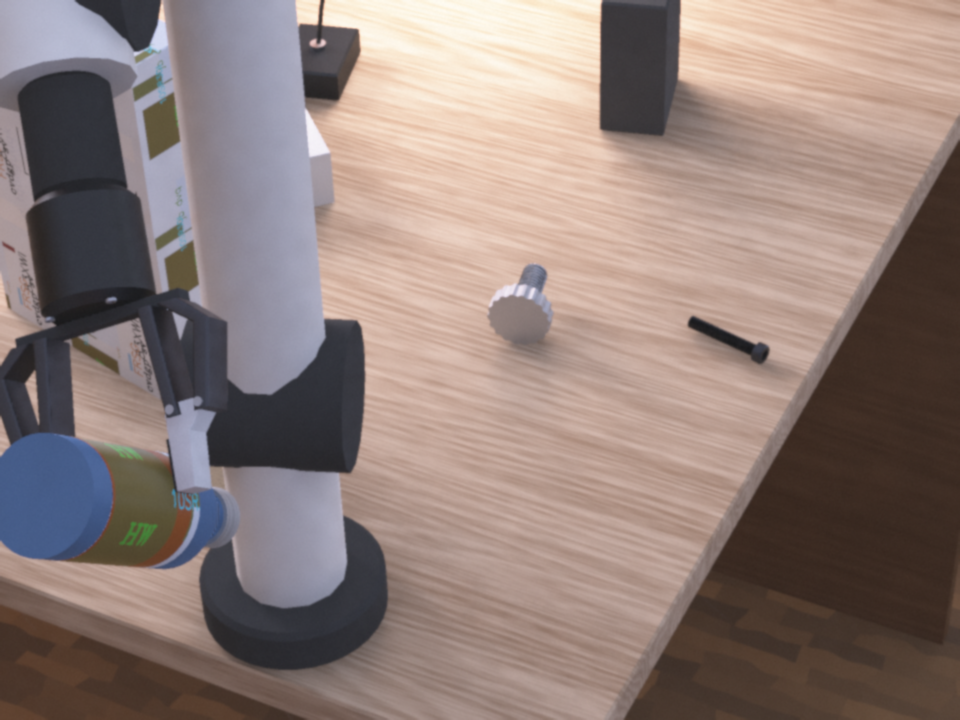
- what is the distance from camera to point (874, 364) minus the distance to the bottle located at (105, 505)
Measure in centimeters.
- 143 centimeters
- What is the distance between the camera and point (706, 229)? Measure in centimeters.
- 183 centimeters
- closer one? point (89, 88) / the bolt located at (522, 308)
- point (89, 88)
- Please tell me whether point (645, 73) or point (337, 517) is farther from the camera.
- point (645, 73)
- What's the depth of point (372, 557) in this frame? Measure in centimeters.
- 151 centimeters
- distance camera point (7, 121)
Measure in centimeters.
- 163 centimeters
